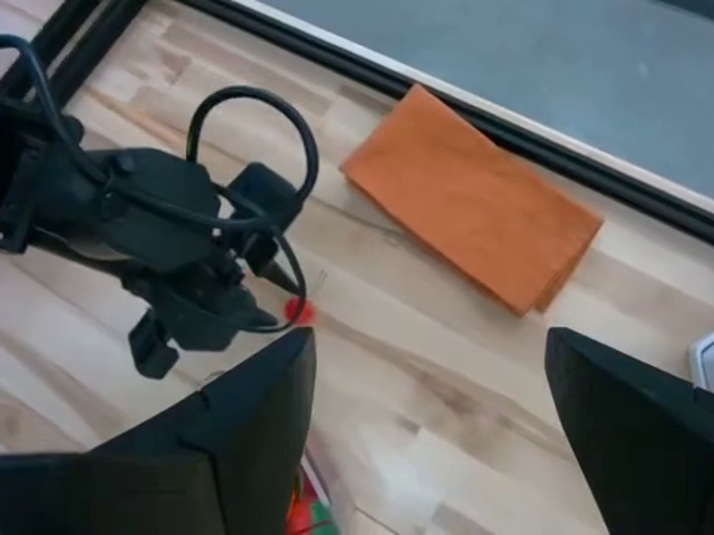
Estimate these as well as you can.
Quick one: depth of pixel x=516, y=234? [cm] I'd estimate 44.1 centimetres.
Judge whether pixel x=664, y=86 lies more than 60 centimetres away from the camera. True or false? True
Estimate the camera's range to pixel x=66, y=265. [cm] Depth: 52.9 centimetres.
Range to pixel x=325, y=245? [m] The depth is 0.485 metres.
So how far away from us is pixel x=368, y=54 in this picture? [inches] Its depth is about 20.6 inches.
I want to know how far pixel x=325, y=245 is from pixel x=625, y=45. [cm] Straight line: 142.8 centimetres.
